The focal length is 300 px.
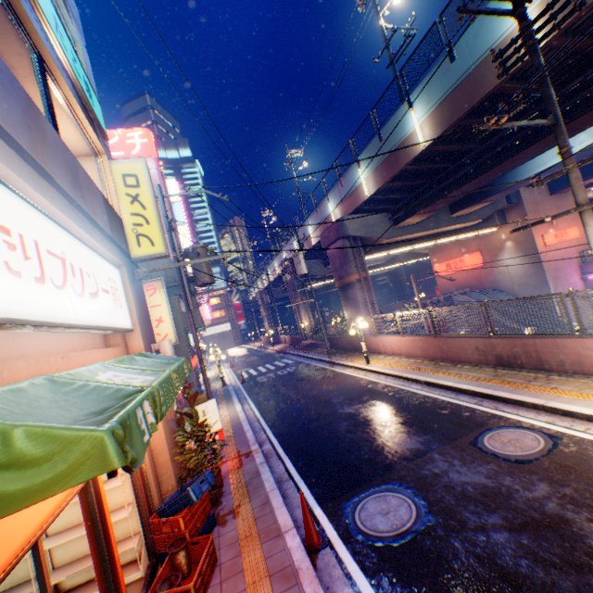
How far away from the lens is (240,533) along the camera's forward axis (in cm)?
525

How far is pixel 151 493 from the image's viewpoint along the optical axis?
17.8ft

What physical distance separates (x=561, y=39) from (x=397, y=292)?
5977 cm

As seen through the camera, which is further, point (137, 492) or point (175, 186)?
point (175, 186)

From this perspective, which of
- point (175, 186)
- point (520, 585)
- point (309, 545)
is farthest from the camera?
point (175, 186)

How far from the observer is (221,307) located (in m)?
64.8

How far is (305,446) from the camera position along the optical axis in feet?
27.7

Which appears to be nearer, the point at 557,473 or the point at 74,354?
the point at 74,354

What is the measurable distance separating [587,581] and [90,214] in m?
7.98

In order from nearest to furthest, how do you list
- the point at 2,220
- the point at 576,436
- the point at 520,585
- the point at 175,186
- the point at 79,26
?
1. the point at 2,220
2. the point at 520,585
3. the point at 576,436
4. the point at 79,26
5. the point at 175,186

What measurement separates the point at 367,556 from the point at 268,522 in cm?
186

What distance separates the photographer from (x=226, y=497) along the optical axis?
21.4 ft

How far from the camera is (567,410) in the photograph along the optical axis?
6.43 m

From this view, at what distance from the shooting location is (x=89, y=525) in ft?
11.7

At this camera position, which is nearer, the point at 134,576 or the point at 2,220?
the point at 2,220

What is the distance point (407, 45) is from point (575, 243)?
2486 cm

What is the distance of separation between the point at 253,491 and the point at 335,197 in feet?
65.4

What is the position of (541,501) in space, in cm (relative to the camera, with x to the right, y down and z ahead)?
(373, 313, 452)

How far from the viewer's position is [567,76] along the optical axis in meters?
11.0

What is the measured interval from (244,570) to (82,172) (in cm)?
666

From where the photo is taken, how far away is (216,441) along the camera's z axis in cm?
696

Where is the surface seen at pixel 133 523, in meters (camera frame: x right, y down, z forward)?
(-2.89, 4.02, 5.26)

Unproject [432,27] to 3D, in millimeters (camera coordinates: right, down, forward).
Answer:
(5390, -10688, 11773)
